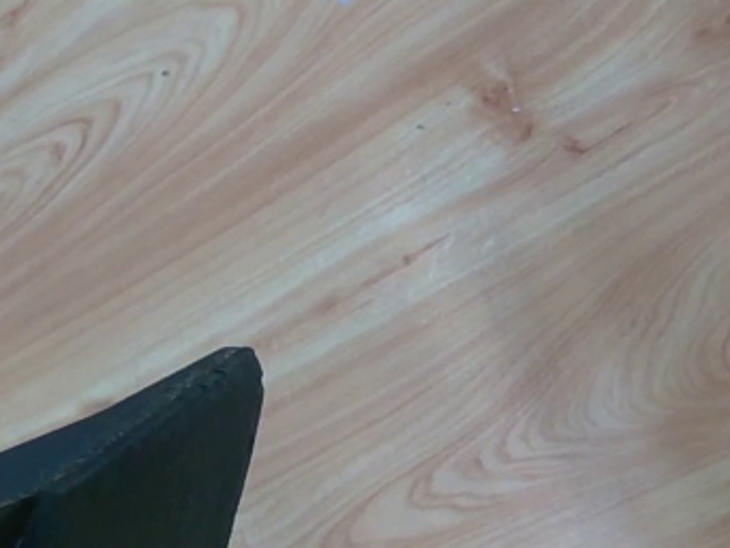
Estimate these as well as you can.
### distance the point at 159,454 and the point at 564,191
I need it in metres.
0.218 meters

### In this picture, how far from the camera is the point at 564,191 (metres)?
0.299 meters

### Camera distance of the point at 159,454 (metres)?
0.113 meters

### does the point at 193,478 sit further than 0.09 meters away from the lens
yep

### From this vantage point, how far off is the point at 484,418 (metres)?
0.310 meters

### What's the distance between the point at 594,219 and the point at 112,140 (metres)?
0.211 meters

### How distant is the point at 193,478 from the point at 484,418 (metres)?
0.199 meters

